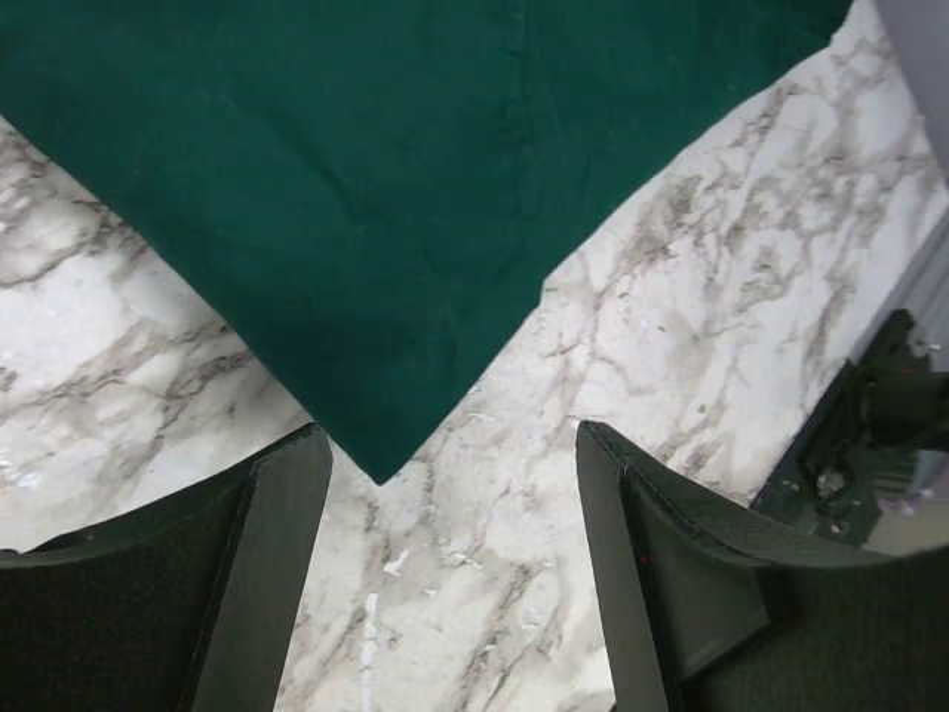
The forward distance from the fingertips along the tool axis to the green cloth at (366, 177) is 13 cm.
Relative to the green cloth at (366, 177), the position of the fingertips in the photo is lower.
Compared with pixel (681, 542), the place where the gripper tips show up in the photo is higher.
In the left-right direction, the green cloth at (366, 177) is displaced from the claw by 4 cm to the left.
